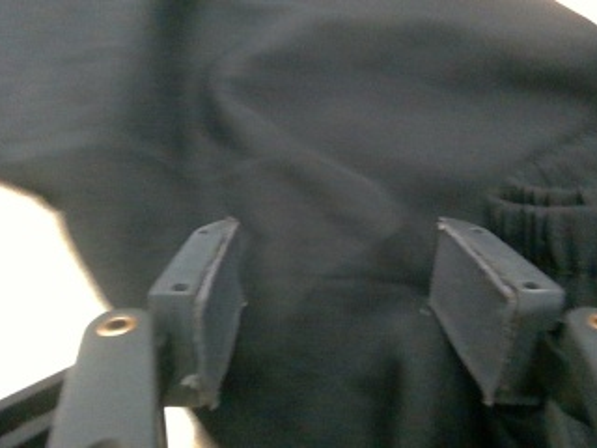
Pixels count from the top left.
Measured point to point, the ribbed elastic waistband seen at (594,215) and the spot at pixel (8,66) are 245mm apart.
Relative to the camera, the ribbed elastic waistband seen at (594,215) sits at a depth of 129mm.
The real-world distance between the spot at pixel (170,112) and the spot at pixel (502,118) is approximately 143mm.
The camera is separated from the spot at pixel (502,118) by 171mm.
Judging by eye, the spot at pixel (8,66) is 184mm from the camera.
The Euclidean distance from the spot at pixel (30,36) to the spot at pixel (94,168) measures 93mm.
Measured from the camera, the spot at pixel (94,168) is 156mm away.
The distance separating the spot at pixel (243,133) and the spot at pixel (500,398) is roughly 137mm.
